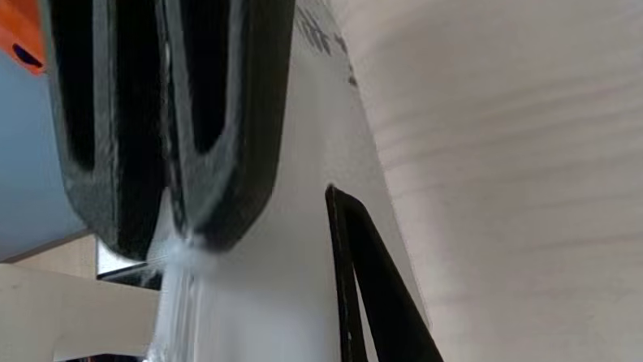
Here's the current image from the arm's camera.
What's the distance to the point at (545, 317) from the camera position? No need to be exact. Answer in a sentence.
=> It's 21 cm away.
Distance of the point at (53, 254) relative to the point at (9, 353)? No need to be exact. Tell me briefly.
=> Close to 144 cm.
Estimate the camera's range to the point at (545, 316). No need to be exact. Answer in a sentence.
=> The camera is 21 cm from the point at (545, 316).
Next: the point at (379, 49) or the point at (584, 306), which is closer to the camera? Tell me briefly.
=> Looks like the point at (584, 306).
